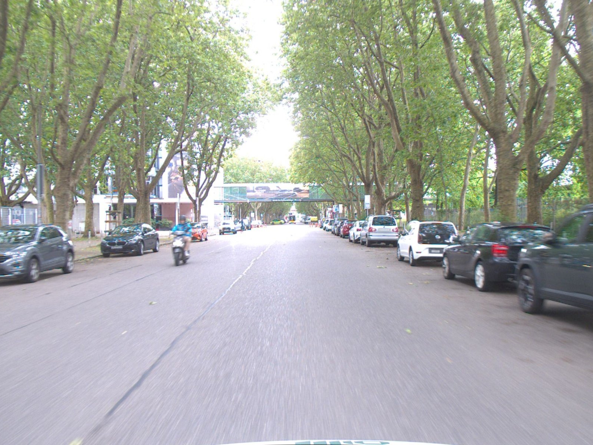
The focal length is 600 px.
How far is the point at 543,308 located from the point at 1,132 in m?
45.8

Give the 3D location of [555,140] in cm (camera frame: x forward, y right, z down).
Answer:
(3947, 1727, -520)

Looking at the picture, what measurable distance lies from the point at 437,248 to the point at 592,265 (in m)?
11.6

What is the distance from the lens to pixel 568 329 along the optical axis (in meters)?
8.12

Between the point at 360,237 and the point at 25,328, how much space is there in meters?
30.6

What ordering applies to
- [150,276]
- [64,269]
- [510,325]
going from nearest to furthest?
[510,325], [150,276], [64,269]

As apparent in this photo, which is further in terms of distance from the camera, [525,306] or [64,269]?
[64,269]

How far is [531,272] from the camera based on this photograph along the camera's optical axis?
9.63 metres

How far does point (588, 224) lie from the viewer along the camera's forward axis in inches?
318

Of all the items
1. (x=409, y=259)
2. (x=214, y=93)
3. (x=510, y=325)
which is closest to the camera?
(x=510, y=325)

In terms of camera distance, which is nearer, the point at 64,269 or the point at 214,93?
the point at 64,269

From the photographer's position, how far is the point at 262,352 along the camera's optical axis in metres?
6.85

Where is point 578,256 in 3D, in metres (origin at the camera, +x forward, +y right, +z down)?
(8.15, 3.88, 0.44)

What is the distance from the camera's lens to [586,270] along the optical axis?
25.9 ft

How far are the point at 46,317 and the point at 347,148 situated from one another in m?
64.2

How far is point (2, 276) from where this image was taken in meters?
15.2

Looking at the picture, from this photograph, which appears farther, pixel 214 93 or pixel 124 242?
pixel 214 93

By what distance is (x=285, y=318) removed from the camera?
9135 millimetres

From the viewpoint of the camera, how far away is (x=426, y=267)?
18.8 meters

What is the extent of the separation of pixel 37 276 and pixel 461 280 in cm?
1130

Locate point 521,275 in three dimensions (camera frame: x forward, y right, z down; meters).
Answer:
(10.09, 3.82, 0.86)

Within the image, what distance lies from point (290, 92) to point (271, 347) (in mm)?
46769

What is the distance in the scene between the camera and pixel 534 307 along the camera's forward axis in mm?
9515
